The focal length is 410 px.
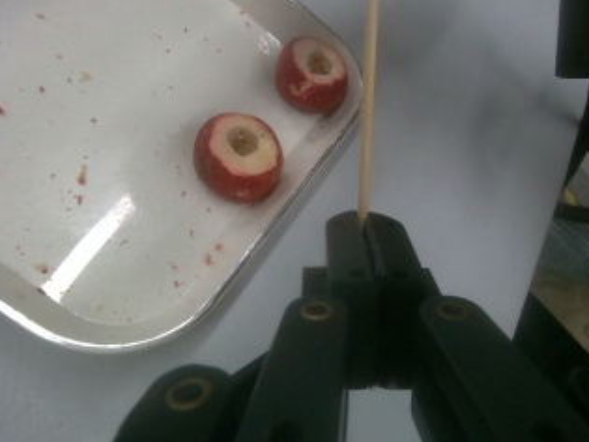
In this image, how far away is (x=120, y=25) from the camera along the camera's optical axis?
0.153 metres

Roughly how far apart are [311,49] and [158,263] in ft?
0.326

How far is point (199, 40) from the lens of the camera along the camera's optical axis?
0.164 m

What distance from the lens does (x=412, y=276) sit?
0.080m

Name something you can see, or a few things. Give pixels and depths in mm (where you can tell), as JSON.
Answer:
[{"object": "tray", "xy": [19, 300], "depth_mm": 106}, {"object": "thin wooden skewer", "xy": [367, 109]}]

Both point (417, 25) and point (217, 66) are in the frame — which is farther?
point (417, 25)

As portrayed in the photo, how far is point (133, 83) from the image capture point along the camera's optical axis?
14.7 cm

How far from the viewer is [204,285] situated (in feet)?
0.429

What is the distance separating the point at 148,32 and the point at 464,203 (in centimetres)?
15.5

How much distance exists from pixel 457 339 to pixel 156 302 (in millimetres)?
92

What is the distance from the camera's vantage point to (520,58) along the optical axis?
0.258m

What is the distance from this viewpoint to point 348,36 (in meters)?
0.203

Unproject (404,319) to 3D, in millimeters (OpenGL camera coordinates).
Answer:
(21, -19, -77)

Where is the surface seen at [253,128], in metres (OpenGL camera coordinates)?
(-0.014, 0.031, -0.139)

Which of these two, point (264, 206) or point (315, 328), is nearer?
point (315, 328)

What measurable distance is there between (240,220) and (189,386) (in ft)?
0.290

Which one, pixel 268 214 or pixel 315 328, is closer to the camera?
pixel 315 328

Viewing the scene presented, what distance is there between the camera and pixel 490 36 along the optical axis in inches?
9.98
